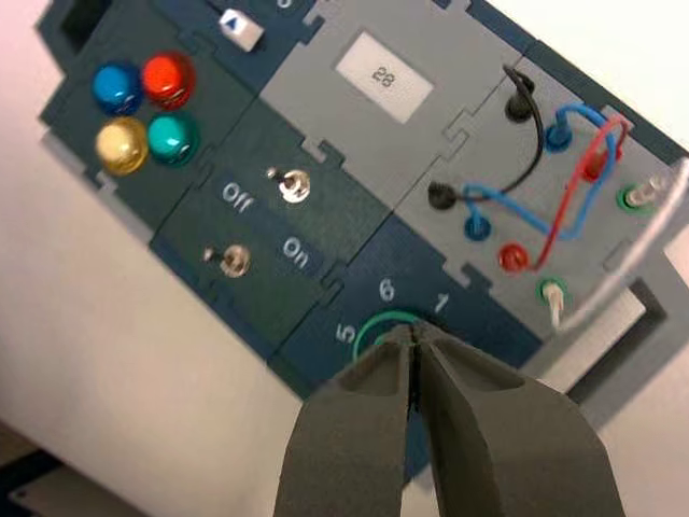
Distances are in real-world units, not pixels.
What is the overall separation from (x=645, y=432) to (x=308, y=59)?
28.5cm

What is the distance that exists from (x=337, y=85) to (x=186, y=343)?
23.5cm

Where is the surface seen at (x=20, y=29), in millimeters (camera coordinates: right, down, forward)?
(-274, -196, 413)

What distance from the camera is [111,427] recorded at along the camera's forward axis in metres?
0.39

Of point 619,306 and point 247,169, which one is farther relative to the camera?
point 247,169

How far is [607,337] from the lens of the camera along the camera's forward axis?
0.745 feet

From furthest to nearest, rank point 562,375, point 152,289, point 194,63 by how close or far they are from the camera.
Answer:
point 152,289
point 194,63
point 562,375

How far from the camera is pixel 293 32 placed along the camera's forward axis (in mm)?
252

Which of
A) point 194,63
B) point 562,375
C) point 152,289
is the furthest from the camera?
point 152,289

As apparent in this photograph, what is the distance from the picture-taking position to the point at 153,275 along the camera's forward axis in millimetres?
378

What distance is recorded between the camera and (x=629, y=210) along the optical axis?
0.678 feet

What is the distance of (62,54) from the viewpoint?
0.967 ft

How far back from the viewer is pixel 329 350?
0.818ft

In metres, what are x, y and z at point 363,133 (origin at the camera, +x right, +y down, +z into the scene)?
(0.011, -0.067, 0.243)

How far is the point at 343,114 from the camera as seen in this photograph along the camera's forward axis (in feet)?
0.81

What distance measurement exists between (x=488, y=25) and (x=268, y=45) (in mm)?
119

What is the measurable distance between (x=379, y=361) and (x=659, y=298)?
17.2 cm

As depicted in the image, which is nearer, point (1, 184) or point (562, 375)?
point (562, 375)

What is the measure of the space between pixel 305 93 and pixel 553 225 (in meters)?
0.15

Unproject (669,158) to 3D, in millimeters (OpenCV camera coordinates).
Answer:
(154, -47, 202)

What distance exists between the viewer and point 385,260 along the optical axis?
0.788 feet

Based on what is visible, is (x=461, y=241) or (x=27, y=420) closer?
(x=461, y=241)

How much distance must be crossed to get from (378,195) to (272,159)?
6.3 centimetres
